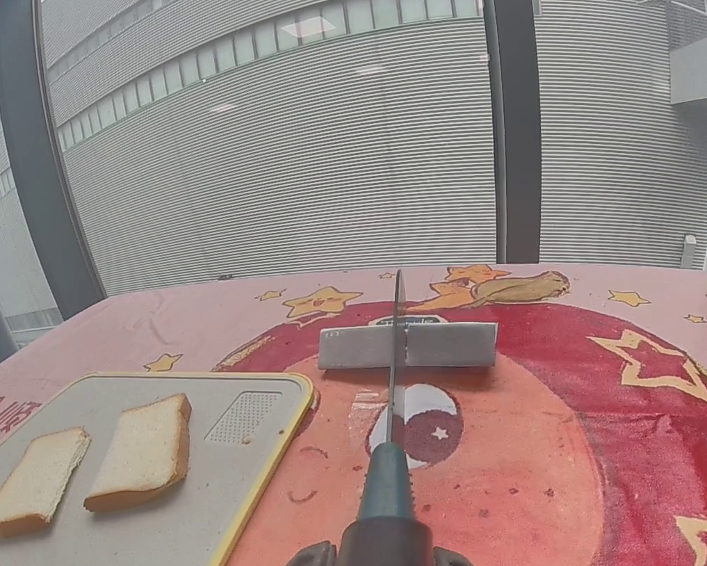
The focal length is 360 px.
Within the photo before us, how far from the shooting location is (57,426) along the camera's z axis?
0.748 ft

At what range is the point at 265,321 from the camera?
0.364 metres

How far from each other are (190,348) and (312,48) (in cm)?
72.8

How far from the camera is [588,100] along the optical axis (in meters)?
0.606

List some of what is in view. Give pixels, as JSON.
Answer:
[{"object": "knife", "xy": [382, 503]}, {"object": "bread", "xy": [39, 481]}]

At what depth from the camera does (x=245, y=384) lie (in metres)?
0.244

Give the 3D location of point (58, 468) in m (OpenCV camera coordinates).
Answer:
(-0.179, 0.098, 0.163)

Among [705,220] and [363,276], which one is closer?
[363,276]

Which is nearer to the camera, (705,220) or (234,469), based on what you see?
(234,469)

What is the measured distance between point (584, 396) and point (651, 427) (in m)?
0.042

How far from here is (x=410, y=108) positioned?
750 mm

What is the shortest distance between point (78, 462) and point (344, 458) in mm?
170

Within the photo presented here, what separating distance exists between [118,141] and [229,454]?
1.171m

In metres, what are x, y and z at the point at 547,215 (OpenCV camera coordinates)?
(0.398, -0.154, 0.707)

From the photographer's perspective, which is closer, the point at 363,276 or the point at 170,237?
the point at 363,276

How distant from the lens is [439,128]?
74.7cm

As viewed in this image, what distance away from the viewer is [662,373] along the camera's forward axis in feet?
0.594

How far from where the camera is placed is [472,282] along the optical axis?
0.385 metres
